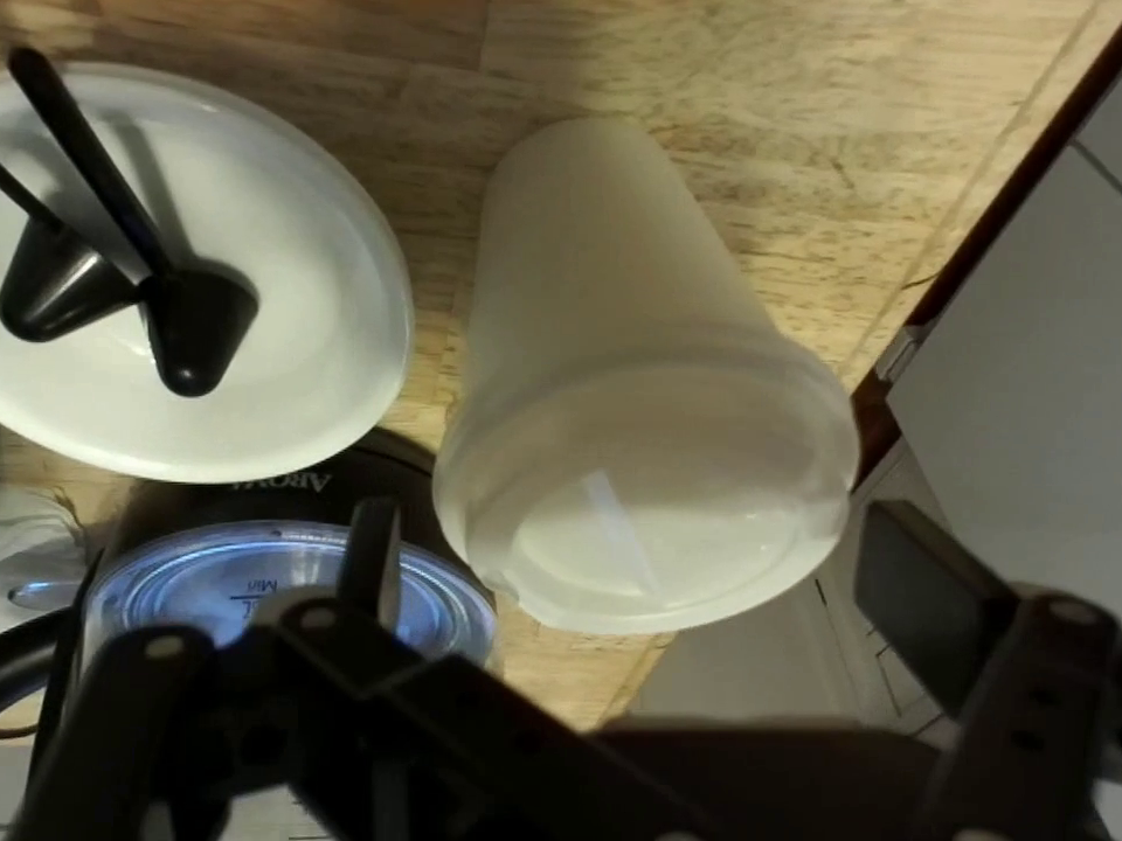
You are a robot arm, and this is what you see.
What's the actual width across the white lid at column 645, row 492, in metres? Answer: 0.08 metres
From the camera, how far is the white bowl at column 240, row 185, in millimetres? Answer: 239 millimetres
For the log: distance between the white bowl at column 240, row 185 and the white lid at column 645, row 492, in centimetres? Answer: 15 centimetres
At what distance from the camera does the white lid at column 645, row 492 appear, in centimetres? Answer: 14 centimetres
